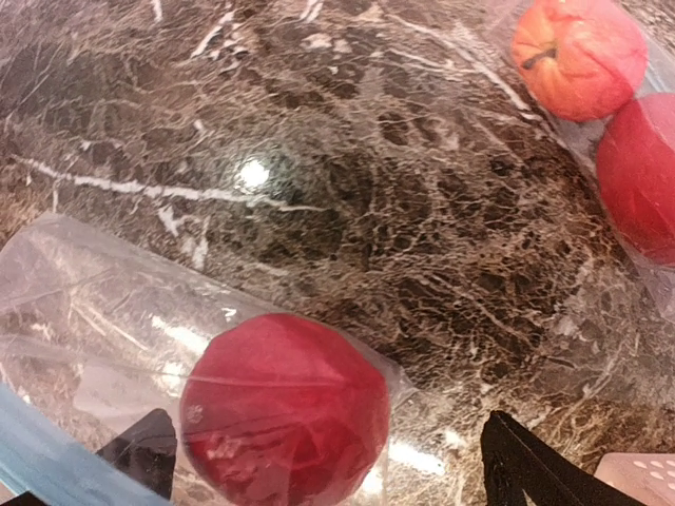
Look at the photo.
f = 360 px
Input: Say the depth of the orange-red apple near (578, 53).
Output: 10.7 cm
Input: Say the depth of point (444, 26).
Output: 16.9 cm
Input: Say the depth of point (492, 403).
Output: 15.7 cm
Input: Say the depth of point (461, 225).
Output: 16.4 cm
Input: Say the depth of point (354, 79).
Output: 17.5 cm
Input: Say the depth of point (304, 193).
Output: 17.7 cm
